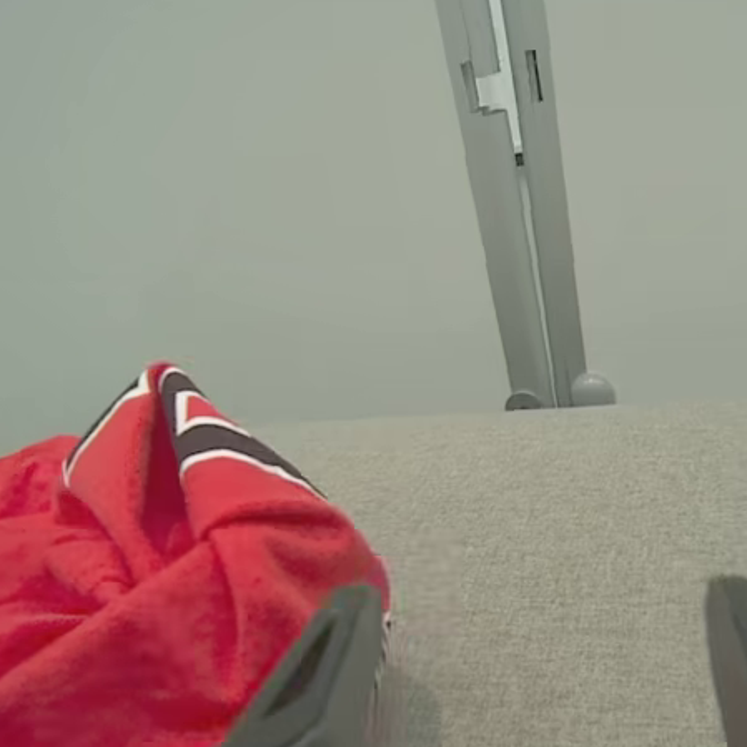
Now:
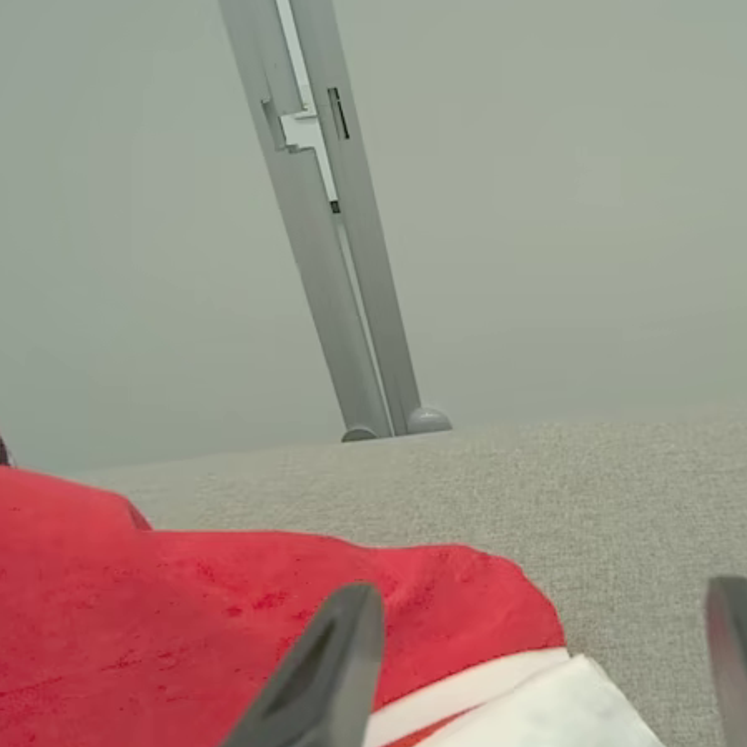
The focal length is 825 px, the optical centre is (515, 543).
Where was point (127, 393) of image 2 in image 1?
[304, 345]
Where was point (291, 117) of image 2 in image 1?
[487, 79]
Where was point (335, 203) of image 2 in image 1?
[520, 157]
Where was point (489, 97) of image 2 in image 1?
[689, 60]
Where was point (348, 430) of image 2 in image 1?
[512, 393]
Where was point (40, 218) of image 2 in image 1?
[238, 173]
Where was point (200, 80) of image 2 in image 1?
[402, 40]
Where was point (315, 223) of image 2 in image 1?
[499, 181]
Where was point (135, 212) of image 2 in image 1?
[328, 169]
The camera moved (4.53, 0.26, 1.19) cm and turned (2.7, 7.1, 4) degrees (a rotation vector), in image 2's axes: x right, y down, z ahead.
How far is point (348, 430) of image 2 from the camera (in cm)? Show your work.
Same point in image 1: (512, 393)
Lens distortion: small
With the camera's turn undone = (512, 393) rotated by (-2.7, -7.1, -4) degrees = (400, 436)
Parallax in x = 400 - 348 = 52 px
Pixels from centre = 400 - 515 = -115 px
Depth = (focal length * move right - pixels from centre * move ahead) / parallax = (825 * 4.53 - (-115) * 1.19) / 52 = (3737.25 - (-136.85)) / 52 = 3874.1 / 52 = 74.5 cm
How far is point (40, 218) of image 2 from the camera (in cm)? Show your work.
Same point in image 1: (238, 173)
Lens distortion: too large to triangulate
Depth ≈ 64.4 cm
